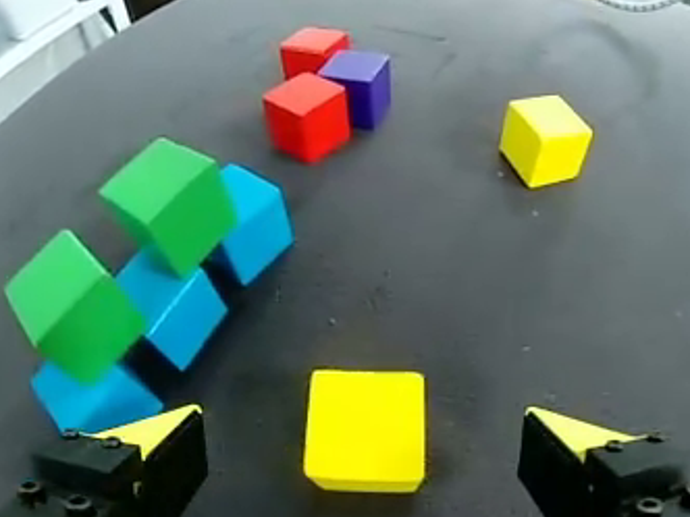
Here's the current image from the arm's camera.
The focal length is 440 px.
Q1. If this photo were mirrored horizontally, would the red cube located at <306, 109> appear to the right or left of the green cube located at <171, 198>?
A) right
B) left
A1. B

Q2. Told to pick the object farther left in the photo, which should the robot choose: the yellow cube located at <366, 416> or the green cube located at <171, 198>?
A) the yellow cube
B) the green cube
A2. B

